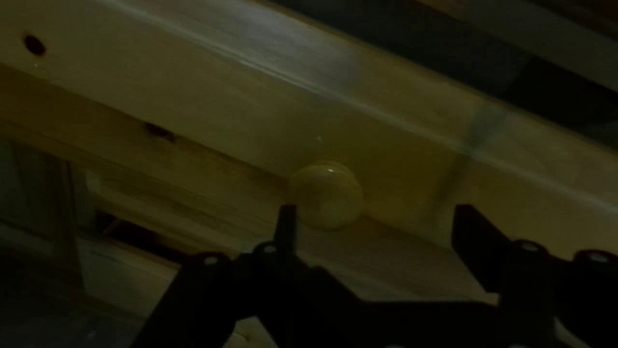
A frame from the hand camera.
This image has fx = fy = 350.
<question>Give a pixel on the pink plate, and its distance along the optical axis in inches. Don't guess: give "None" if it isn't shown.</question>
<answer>None</answer>
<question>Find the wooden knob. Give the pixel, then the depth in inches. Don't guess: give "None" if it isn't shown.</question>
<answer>column 329, row 196, 7.9 inches</answer>
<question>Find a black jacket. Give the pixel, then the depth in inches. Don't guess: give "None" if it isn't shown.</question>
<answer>None</answer>
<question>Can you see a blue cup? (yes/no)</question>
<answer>no</answer>
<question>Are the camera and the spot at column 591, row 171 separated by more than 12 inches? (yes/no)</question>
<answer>no</answer>
